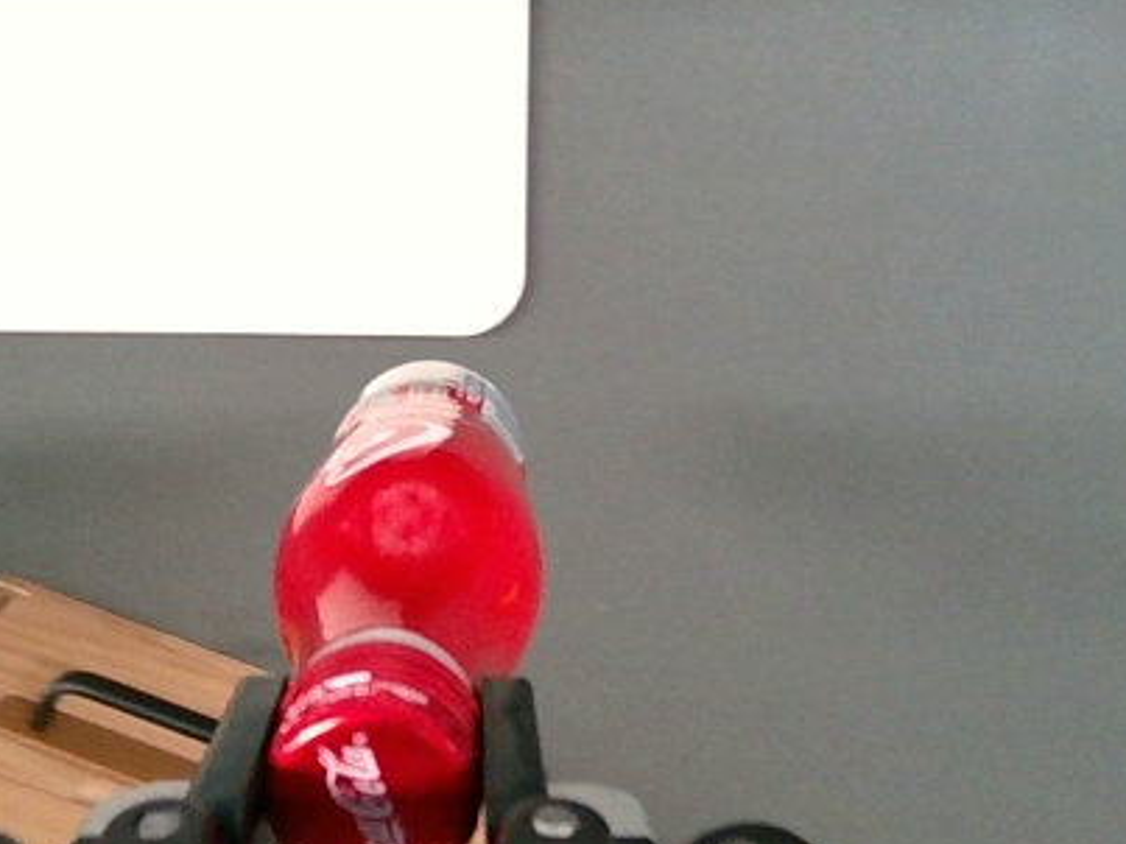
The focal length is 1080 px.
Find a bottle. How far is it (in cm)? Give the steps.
Location: (409, 551)
Opposite edges: (279, 623), (533, 631)
Size in pixels = √((533 - 279)² + (631 - 623)²) = 254 px
True size ≈ 4.5 cm
Depth = focal length · true size / size in pixels = 1080 · 4.5 / 254 = 19.1 cm
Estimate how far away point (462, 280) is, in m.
0.578
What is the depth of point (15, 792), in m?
0.457
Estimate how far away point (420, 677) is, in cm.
13.5
